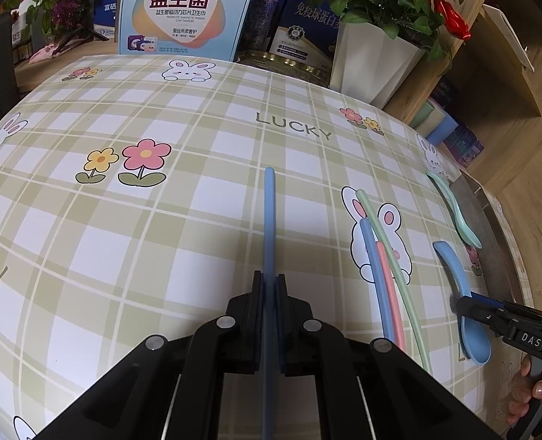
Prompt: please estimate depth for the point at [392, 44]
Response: 9.9 inches

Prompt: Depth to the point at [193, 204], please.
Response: 5.8 inches

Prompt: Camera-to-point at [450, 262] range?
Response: 7.1 inches

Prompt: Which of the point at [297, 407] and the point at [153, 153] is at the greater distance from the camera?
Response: the point at [153, 153]

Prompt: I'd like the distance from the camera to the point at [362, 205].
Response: 7.8 inches

